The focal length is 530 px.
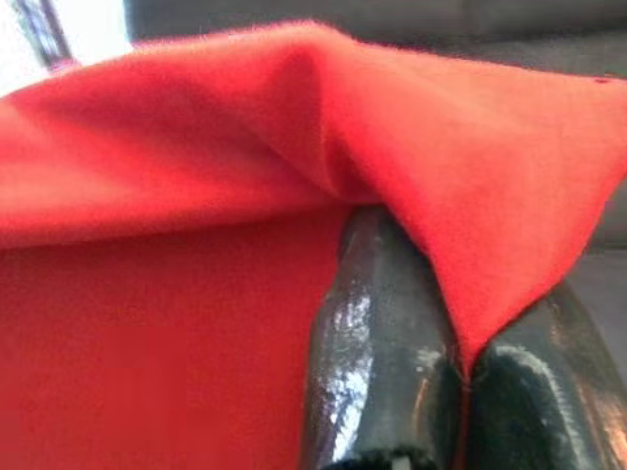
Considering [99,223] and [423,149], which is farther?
[99,223]

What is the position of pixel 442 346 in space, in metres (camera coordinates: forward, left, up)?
(0.055, -0.013, -0.012)

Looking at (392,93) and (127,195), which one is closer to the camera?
(392,93)

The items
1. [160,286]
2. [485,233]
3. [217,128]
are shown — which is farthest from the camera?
[160,286]

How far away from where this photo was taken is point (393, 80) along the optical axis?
66 mm

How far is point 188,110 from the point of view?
3.29 inches

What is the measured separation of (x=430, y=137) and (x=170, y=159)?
49mm

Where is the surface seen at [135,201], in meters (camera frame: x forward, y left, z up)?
(0.094, 0.031, 0.006)

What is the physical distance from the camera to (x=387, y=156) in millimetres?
63

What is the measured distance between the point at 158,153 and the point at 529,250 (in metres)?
0.064

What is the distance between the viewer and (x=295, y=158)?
0.258 feet

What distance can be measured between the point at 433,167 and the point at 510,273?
15 mm

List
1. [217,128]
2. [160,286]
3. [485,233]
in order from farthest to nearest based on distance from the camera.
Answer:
[160,286] → [217,128] → [485,233]

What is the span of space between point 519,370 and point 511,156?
0.025 meters

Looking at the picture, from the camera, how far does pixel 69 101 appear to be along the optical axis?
0.323 feet

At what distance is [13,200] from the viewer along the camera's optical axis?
102 millimetres

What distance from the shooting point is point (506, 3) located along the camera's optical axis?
0.751 m

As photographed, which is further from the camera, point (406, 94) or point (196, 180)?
point (196, 180)

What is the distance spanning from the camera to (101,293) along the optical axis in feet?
0.366

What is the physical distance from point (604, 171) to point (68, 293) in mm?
103

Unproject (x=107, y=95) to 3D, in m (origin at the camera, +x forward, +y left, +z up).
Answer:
(0.092, 0.035, 0.024)

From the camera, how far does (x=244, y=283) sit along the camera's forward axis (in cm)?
9.8

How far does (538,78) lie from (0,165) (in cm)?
9.9
